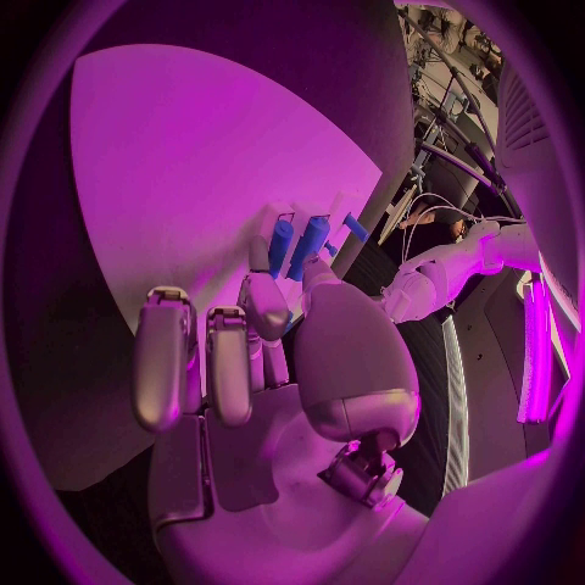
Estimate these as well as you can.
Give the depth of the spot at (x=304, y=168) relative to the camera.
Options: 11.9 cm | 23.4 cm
11.9 cm
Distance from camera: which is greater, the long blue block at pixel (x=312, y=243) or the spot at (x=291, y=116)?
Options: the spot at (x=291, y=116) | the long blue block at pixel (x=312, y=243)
the long blue block at pixel (x=312, y=243)
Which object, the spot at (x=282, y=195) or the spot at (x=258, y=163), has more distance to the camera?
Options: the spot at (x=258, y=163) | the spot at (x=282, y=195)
the spot at (x=282, y=195)
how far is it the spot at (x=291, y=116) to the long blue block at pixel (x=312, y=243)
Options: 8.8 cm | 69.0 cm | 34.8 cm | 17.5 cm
8.8 cm
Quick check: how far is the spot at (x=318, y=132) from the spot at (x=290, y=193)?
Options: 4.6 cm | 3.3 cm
4.6 cm
